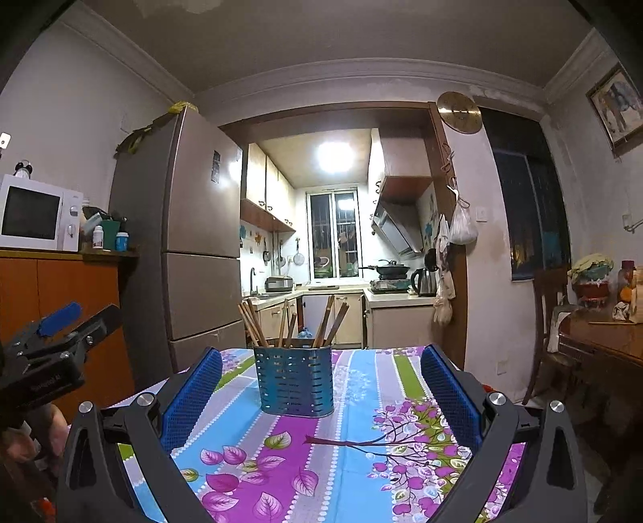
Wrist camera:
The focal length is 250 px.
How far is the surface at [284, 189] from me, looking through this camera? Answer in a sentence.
The surface at [284, 189] lies at roughly 3.07 meters from the camera.
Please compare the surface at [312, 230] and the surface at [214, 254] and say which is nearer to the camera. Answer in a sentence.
Of the surface at [312, 230] and the surface at [214, 254], the camera is closer to the surface at [214, 254].
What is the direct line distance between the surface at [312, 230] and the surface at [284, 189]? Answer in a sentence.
The real-world distance between the surface at [312, 230] and the surface at [284, 189] is approximately 0.86 meters.
